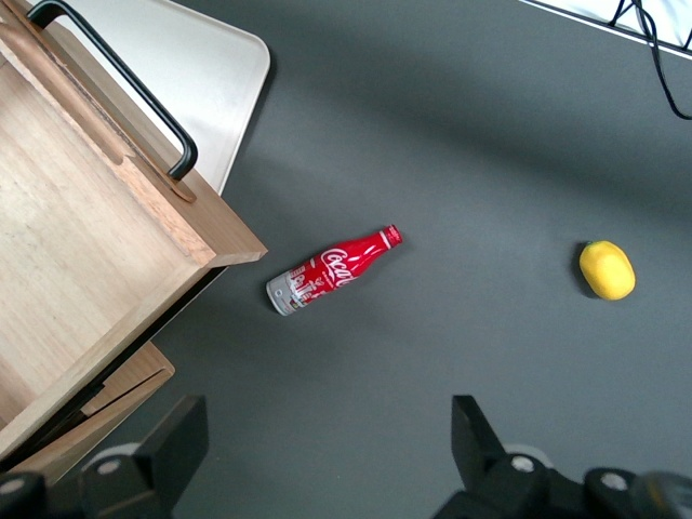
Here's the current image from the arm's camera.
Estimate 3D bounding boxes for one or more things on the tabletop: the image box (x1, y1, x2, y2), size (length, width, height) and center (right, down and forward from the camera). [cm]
1. yellow lemon: [580, 241, 636, 301]; [7.8, 5.5, 3.8]; [34.0, 1.4, 54.3] cm
2. red coca-cola bottle: [266, 225, 402, 316]; [18.8, 4.9, 4.7]; [-1.4, 0.9, 55.9] cm

